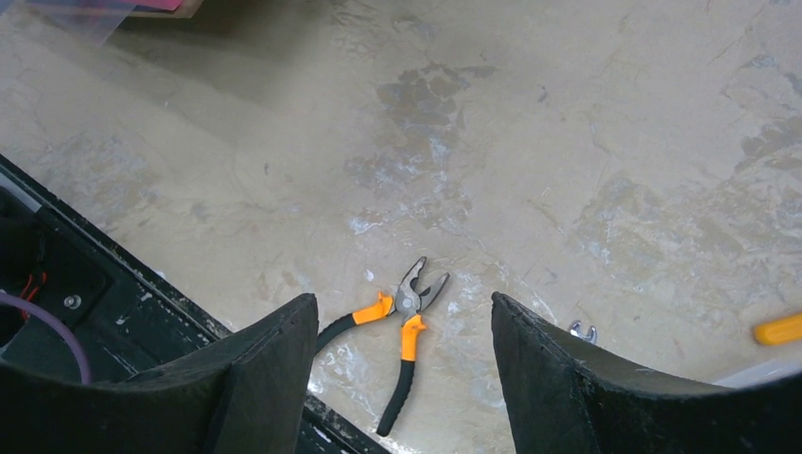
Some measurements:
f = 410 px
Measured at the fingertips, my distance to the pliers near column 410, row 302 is 19cm.
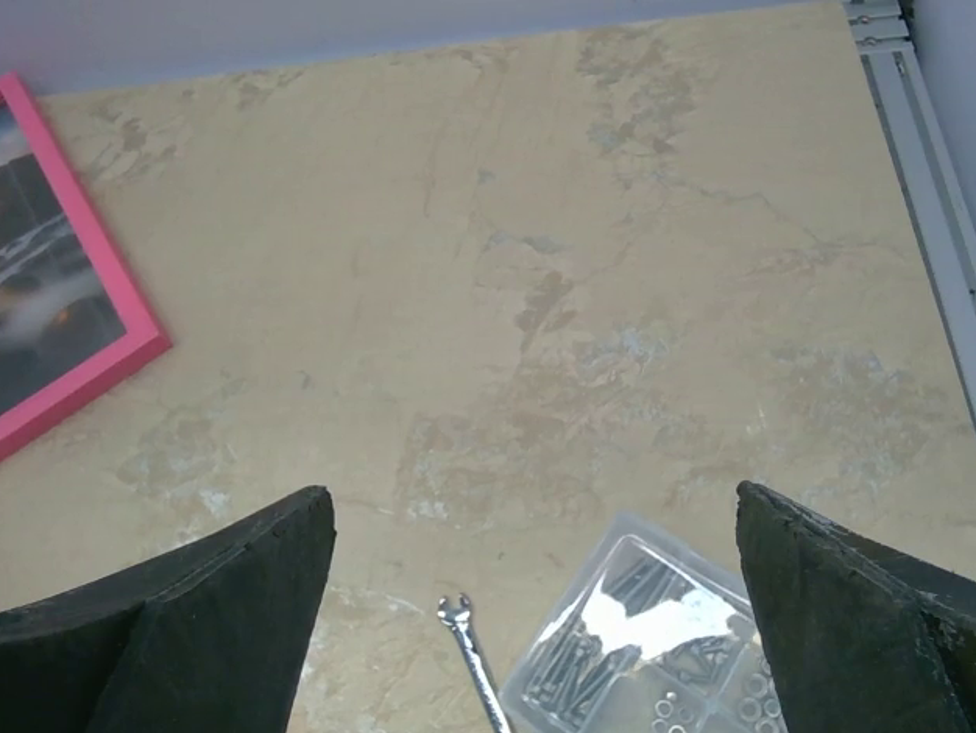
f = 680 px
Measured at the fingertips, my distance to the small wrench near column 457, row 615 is 32cm.
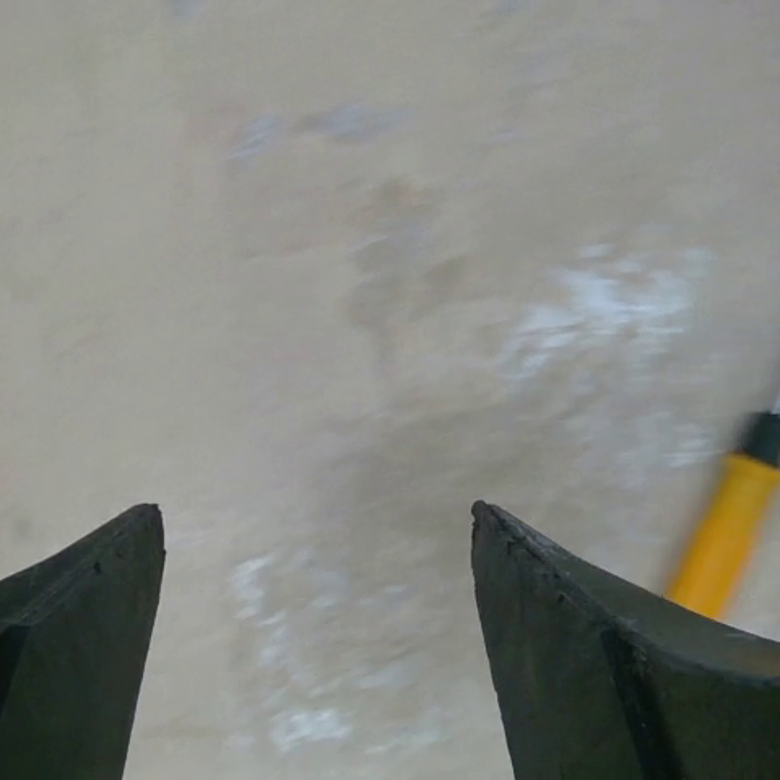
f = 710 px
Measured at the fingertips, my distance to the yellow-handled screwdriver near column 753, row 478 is 15cm.
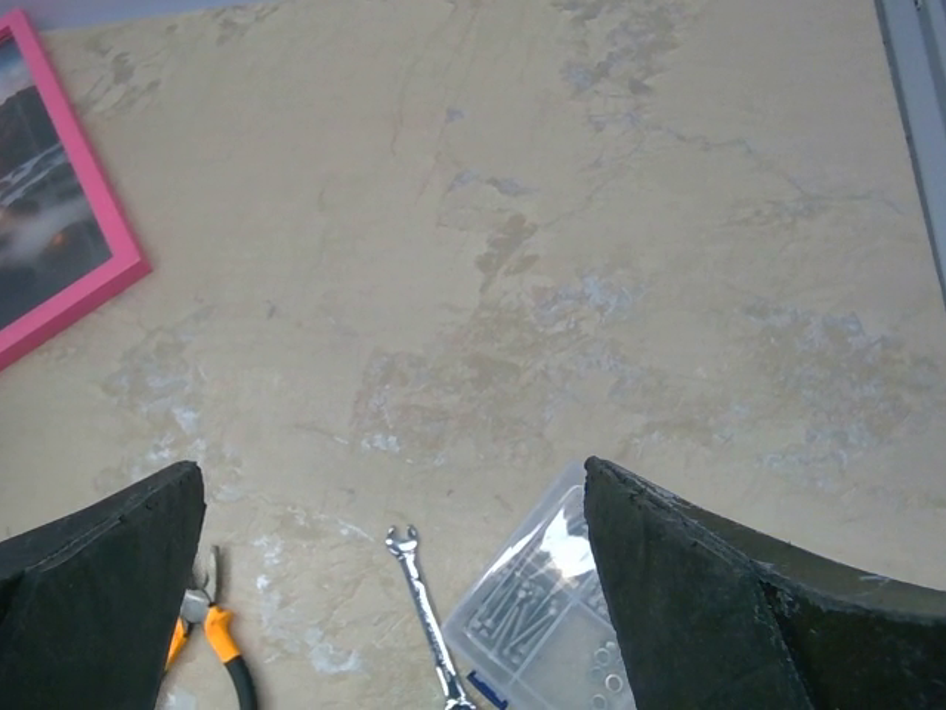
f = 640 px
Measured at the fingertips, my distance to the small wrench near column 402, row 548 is 30cm.
